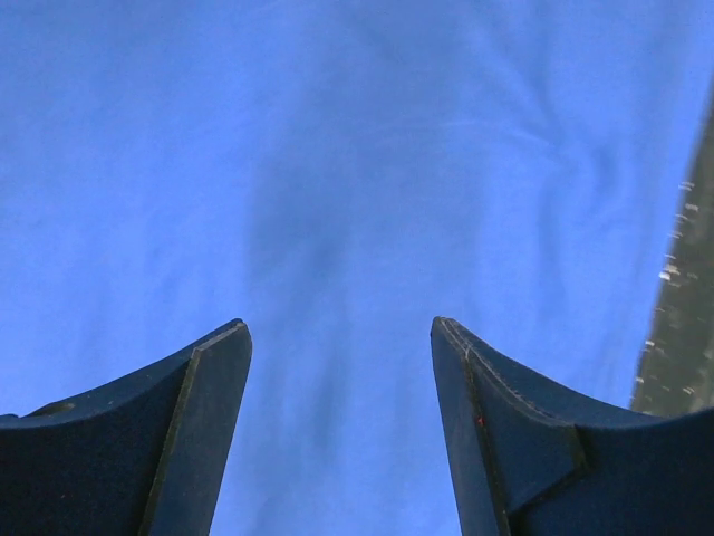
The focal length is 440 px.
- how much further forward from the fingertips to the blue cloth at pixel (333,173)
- Still 11.1 cm.
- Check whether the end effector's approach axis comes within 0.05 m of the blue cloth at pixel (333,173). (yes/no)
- Yes
